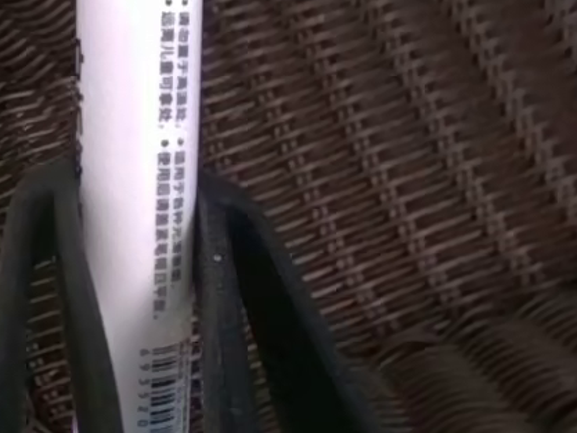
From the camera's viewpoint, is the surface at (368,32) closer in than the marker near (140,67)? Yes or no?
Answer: No
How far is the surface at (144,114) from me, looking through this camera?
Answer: 0.110 meters
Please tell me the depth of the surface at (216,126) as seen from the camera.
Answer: 0.296 meters
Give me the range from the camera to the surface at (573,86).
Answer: 0.287 meters
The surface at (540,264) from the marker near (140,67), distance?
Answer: 0.195 meters
